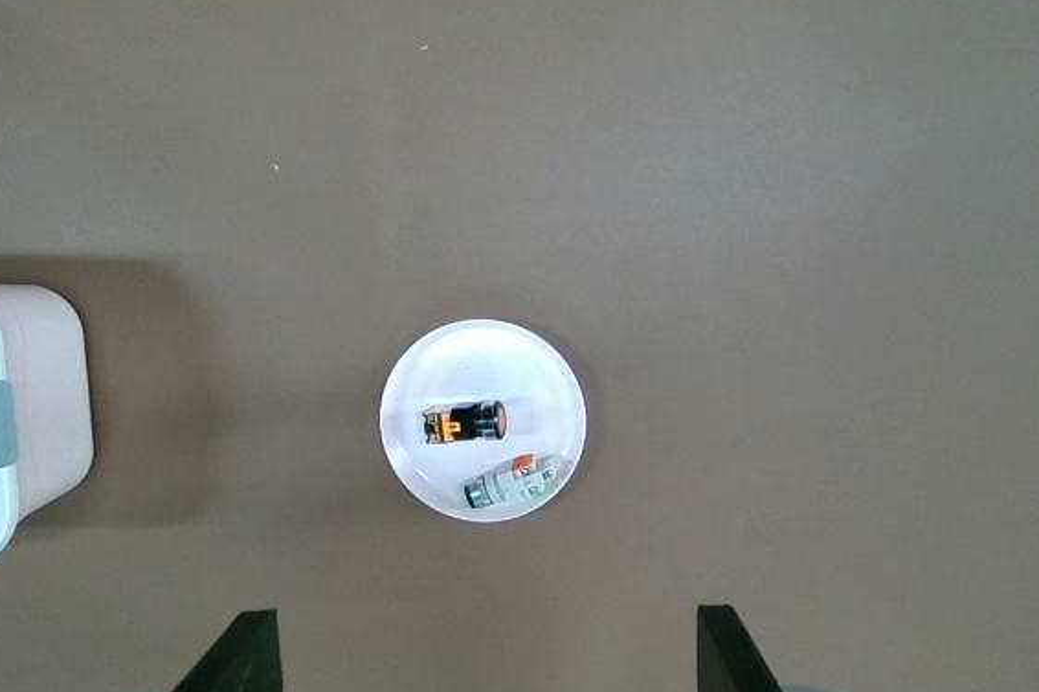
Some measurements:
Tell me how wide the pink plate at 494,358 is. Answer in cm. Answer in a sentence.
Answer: The pink plate at 494,358 is approximately 18.5 centimetres in width.
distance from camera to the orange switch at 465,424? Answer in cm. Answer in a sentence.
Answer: The camera sees the orange switch at 465,424 at a depth of 61.5 centimetres.
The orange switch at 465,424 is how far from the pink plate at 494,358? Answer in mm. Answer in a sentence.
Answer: Taking depth into account, the pink plate at 494,358 and the orange switch at 465,424 are 67 millimetres apart.
